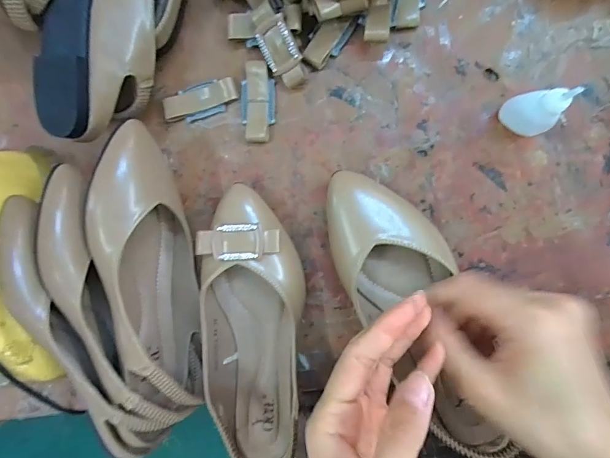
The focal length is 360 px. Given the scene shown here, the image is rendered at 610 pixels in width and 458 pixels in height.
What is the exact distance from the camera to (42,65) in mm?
274

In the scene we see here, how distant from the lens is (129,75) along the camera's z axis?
11.15 inches

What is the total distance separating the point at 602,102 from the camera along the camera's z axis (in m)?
0.280

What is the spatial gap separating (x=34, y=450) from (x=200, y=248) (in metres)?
1.561

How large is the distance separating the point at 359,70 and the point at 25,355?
36.7 cm

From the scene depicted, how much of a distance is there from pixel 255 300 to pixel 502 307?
202 millimetres

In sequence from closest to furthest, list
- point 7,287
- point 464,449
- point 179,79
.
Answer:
point 464,449 < point 7,287 < point 179,79

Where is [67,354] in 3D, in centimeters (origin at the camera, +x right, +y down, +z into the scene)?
(-17.7, 9.3, 27.2)

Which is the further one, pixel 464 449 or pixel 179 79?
pixel 179 79

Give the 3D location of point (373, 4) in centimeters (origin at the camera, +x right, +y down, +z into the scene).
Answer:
(5.1, -16.8, 27.3)

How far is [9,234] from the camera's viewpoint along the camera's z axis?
0.278m

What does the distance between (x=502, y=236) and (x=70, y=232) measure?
0.334 metres

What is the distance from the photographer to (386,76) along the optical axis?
0.986 feet

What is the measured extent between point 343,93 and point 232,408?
288 mm

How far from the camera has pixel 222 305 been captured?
12.59 inches

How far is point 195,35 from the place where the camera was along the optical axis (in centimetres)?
31.6

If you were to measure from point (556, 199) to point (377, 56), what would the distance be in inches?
7.24

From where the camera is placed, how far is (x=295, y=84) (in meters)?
0.299

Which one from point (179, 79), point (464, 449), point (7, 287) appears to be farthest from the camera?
point (179, 79)

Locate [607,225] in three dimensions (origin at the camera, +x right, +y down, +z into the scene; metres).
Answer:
(0.240, -0.003, 0.289)

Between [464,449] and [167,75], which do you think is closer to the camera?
[464,449]

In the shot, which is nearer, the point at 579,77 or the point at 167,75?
the point at 579,77

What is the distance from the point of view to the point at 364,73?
0.303 metres
